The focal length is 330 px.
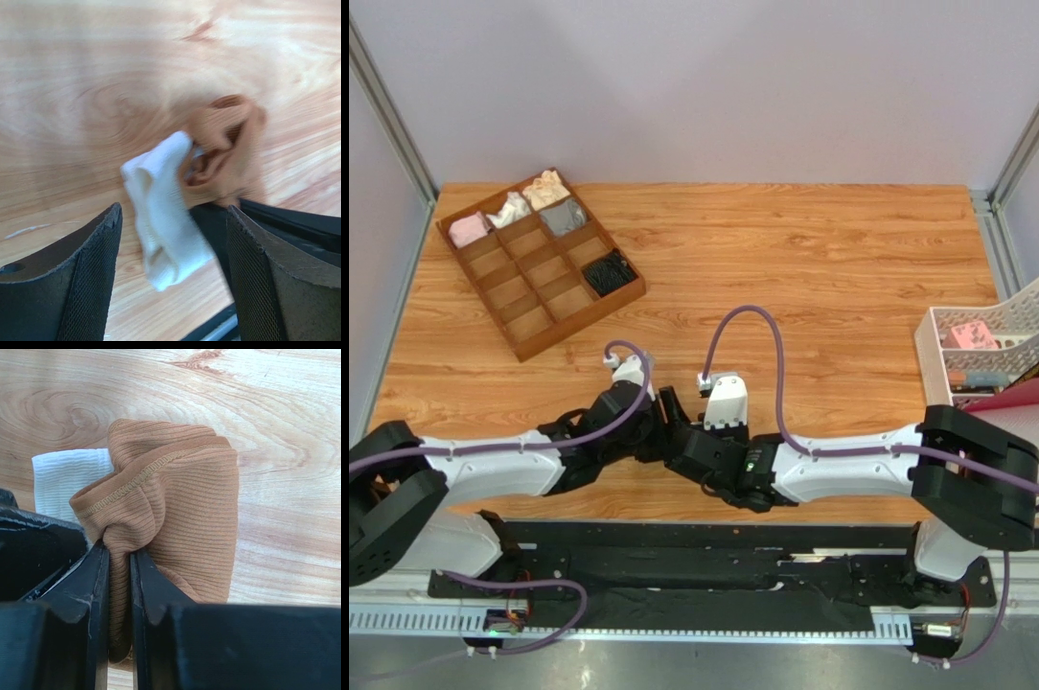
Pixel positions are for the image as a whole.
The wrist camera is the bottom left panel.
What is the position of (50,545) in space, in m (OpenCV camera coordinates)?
(-0.039, 0.008, 0.101)

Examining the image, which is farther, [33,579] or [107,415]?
[107,415]

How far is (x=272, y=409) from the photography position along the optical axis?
0.165 m

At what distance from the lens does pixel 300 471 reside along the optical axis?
0.555 ft

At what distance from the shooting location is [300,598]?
0.573ft

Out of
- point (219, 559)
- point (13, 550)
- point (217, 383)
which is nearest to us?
point (13, 550)

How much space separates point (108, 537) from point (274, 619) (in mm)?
94

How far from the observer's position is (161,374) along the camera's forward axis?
15.9 centimetres

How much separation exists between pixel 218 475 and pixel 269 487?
48 millimetres

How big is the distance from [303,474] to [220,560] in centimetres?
6.6

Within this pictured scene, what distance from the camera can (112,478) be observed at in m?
0.130

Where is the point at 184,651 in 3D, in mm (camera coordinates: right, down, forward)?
(1, 13, 33)

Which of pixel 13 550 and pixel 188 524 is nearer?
pixel 13 550

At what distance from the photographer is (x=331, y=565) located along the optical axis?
0.174 m

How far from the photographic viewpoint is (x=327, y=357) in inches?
6.51

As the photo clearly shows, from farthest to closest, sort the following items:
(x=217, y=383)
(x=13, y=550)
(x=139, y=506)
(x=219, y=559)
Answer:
(x=217, y=383) → (x=219, y=559) → (x=139, y=506) → (x=13, y=550)

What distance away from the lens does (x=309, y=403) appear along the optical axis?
0.547 ft

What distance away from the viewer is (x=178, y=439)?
12.7 centimetres

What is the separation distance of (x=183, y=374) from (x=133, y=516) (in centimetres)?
8.2

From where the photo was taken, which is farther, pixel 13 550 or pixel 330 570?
pixel 330 570

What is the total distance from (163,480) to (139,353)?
0.078 meters

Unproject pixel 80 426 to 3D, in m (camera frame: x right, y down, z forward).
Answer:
(-0.045, -0.047, 0.158)

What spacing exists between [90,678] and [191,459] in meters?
0.084
